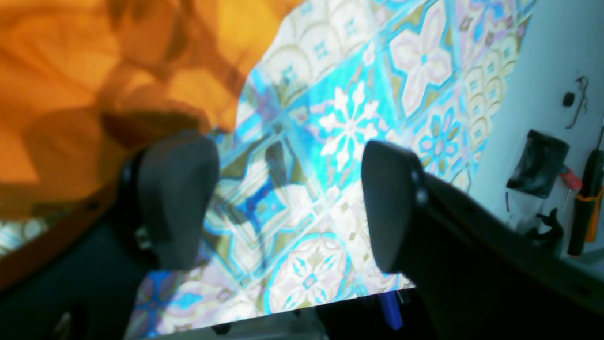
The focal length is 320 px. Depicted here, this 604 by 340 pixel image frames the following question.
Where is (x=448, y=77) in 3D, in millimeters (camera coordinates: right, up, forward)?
(129, 81, 294)

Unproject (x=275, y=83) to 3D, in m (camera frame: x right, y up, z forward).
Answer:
(-0.016, 0.052, 0.192)

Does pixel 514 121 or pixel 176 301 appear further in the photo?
pixel 514 121

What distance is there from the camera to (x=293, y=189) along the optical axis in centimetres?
22.2

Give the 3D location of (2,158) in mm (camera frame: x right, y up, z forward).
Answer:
(-125, 5, 121)

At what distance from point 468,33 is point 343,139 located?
16.0 cm

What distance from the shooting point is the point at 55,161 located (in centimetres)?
13.1

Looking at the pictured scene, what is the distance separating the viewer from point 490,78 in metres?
0.337

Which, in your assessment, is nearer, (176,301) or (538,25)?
(176,301)

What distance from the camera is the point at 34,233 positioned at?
0.135m

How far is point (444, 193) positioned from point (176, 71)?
13.1cm

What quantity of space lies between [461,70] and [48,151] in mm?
320

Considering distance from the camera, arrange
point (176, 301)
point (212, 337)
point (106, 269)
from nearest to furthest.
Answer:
1. point (106, 269)
2. point (176, 301)
3. point (212, 337)

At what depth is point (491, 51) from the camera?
32.5cm

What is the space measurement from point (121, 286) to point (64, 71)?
10.0cm

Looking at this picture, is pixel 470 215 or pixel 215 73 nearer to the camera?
pixel 470 215

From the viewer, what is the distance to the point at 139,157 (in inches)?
3.17

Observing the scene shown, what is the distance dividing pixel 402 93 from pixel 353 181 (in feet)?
0.266

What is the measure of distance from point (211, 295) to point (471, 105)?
30.0 centimetres

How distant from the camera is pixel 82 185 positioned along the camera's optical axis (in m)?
0.141

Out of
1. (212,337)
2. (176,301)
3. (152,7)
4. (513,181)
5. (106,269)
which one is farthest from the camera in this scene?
(212,337)

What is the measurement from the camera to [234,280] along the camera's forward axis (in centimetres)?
21.2

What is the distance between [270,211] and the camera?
0.215 meters
